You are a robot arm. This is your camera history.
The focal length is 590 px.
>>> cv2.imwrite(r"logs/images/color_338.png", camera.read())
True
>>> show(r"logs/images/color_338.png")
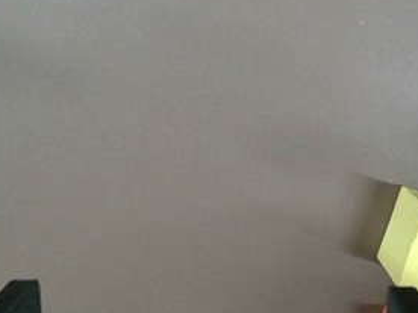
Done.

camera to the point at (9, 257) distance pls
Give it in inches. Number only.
19.3
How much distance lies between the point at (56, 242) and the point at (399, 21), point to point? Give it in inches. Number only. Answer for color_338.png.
12.7
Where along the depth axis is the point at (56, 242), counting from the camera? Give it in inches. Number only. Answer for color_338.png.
19.2
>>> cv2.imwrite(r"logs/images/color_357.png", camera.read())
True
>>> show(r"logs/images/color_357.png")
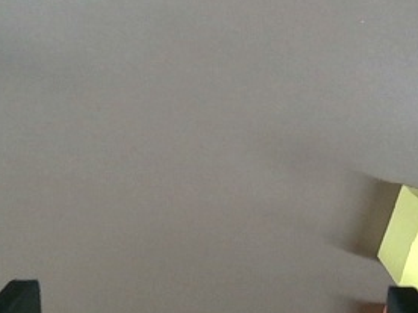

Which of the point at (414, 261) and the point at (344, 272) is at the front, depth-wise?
point at (414, 261)
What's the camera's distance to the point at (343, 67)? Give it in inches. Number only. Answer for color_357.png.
17.8
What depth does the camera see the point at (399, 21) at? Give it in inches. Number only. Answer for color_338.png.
17.4
